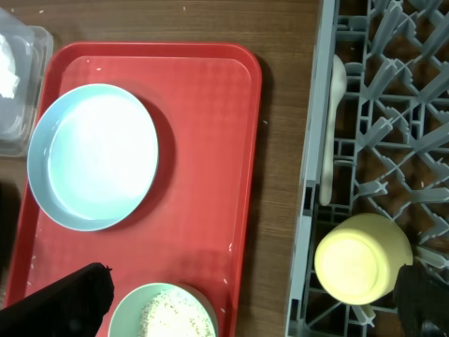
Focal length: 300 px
Does the upturned yellow cup lie on the left-hand or right-hand side of the gripper? Answer in JSON. Answer: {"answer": "right"}
Work out how far left or right the light blue plate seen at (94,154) is from the claw. I need it in centimetres. Answer in JSON. Count right as positive. Answer: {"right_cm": -20.6}
